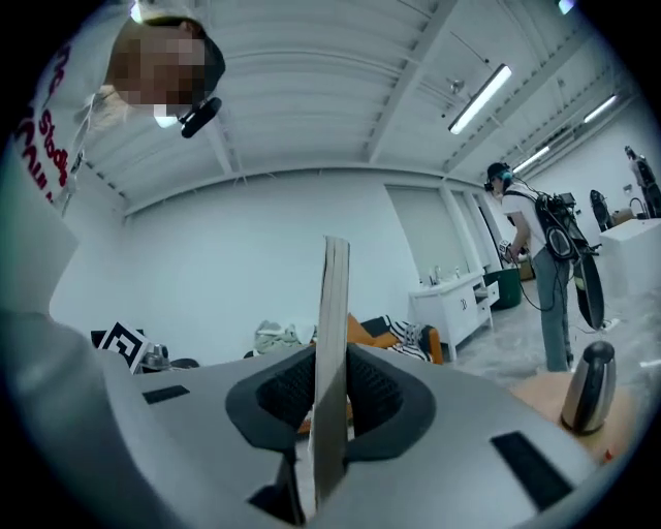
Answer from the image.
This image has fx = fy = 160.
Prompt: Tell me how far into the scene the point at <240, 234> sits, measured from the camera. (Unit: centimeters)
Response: ~168 centimeters

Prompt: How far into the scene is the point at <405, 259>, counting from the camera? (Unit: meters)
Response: ~2.04 meters

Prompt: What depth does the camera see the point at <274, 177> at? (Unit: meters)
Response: ~1.96 meters

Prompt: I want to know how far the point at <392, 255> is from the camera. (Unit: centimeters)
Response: ~201 centimeters

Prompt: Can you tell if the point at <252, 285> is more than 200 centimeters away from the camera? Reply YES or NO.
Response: NO

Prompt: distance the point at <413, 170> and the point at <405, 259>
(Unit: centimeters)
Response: ~178 centimeters

